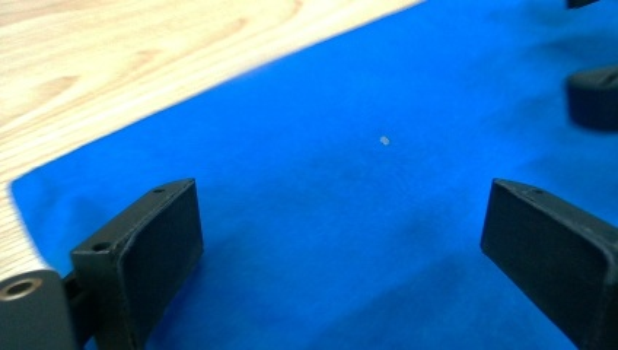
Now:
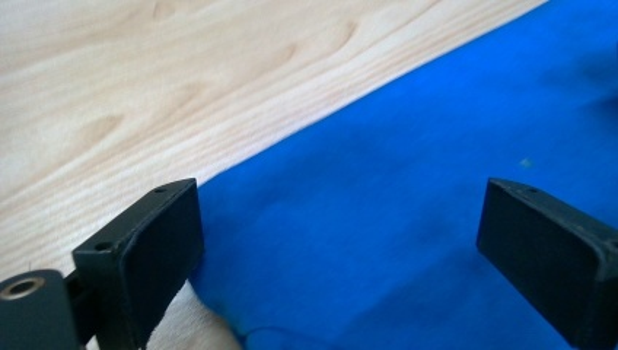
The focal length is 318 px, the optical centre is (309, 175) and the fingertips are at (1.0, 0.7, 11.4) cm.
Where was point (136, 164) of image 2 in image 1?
[89, 117]
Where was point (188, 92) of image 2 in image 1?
[142, 57]
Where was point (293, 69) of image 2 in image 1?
[241, 38]
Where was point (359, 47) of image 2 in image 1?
[303, 21]
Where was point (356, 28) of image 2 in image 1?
[302, 5]
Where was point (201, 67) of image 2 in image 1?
[155, 36]
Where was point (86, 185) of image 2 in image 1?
[40, 135]
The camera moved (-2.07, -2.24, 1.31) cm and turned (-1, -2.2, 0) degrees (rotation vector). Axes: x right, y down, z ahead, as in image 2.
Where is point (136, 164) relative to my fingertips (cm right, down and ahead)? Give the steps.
Same point in image 1: (89, 117)
Lens distortion: small
Corrected for the turn = (89, 117) rotated by (1, 2.2, 0) degrees = (106, 113)
Parallax in y = 113 - 164 = -51 px
Pixels from centre = 113 - 175 = -62 px
Depth = (focal length · move down - pixels from centre · move ahead) / parallax = (318 · (-2.24) - (-62) · 1.31) / (-51) = (-712.32 - (-81.22)) / (-51) = -631.1 / (-51) = 12.4 cm
Right of the camera = (x - centre x) · depth / focal length = (136 - 309) · 12.4 / 318 = -6.7 cm
Down from the camera = (y - centre y) · depth / focal length = (164 - 175) · 12.4 / 318 = -0.4 cm
From the fingertips = (right, down, depth) - fingertips = (-6.7, -0.4, 12.4) - (1.0, 0.7, 11.4) = (-7.7, -1.1, 1.0) cm
Is that point where the fingertips would close? no
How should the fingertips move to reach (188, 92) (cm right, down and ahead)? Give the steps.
Same point in image 1: (142, 57)
Lens distortion: small
Corrected for the turn = (142, 57) rotated by (1, 2.2, 0) degrees = (156, 53)
Parallax in y = 53 - 92 = -39 px
Pixels from centre = 53 - 175 = -122 px
Depth = (focal length · move down - pixels from centre · move ahead) / parallax = (318 · (-2.24) - (-122) · 1.31) / (-39) = (-712.32 - (-159.82)) / (-39) = -552.5 / (-39) = 14.2 cm
Right of the camera = (x - centre x) · depth / focal length = (188 - 309) · 14.2 / 318 = -5.4 cm
Down from the camera = (y - centre y) · depth / focal length = (92 - 175) · 14.2 / 318 = -3.7 cm
From the fingertips = (right, down, depth) - fingertips = (-5.4, -3.7, 14.2) - (1.0, 0.7, 11.4) = (-6.4, -4.4, 2.8) cm
Is that point where the fingertips would close? no
